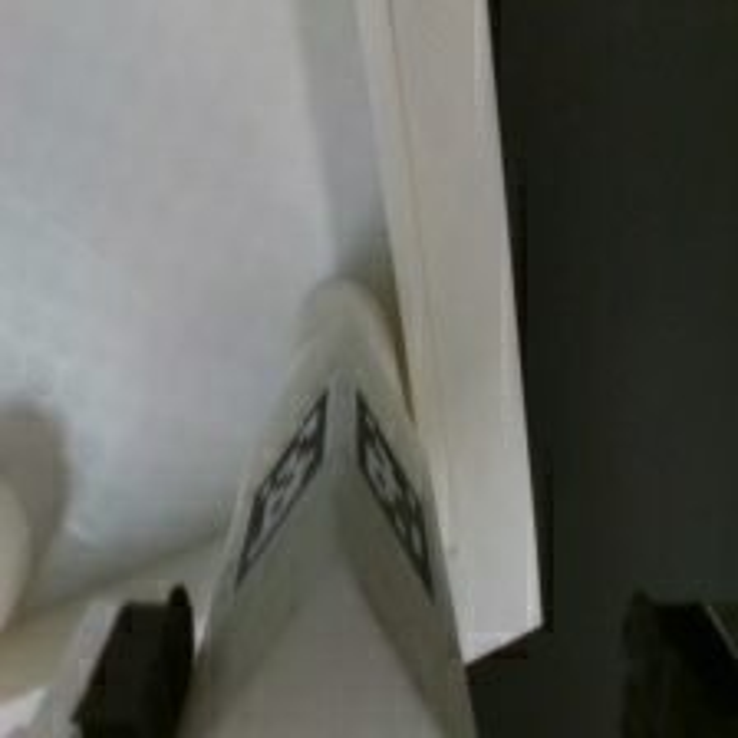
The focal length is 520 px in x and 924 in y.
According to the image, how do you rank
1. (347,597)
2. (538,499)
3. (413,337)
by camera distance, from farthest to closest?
(538,499), (413,337), (347,597)

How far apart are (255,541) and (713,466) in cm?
15.9

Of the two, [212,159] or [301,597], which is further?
[212,159]

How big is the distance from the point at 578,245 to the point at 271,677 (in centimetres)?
12.5

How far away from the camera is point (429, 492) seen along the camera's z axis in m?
0.116

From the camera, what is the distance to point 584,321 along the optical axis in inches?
6.32

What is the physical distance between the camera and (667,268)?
0.523ft

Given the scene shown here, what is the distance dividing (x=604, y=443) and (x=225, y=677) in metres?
0.137

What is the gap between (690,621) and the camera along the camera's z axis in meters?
0.078

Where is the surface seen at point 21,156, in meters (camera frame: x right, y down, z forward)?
(-0.094, -0.031, 0.139)

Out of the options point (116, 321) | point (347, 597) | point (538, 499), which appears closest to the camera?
point (347, 597)

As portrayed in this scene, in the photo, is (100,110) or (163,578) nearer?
(100,110)

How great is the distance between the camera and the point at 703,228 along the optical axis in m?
0.158

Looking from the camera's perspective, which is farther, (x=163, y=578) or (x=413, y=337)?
(x=163, y=578)

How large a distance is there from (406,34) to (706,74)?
0.310 feet

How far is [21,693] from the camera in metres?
0.144

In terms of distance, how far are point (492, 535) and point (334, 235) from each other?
64mm

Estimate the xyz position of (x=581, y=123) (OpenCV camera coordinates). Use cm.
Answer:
(5.9, -3.8, 14.9)

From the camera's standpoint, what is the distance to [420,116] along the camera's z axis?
0.388 feet

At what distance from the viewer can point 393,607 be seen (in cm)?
6.9

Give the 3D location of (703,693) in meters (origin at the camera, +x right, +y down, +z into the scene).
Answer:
(0.046, 0.026, 0.073)

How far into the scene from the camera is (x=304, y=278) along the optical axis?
0.492 ft

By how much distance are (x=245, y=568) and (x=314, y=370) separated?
2.8 centimetres
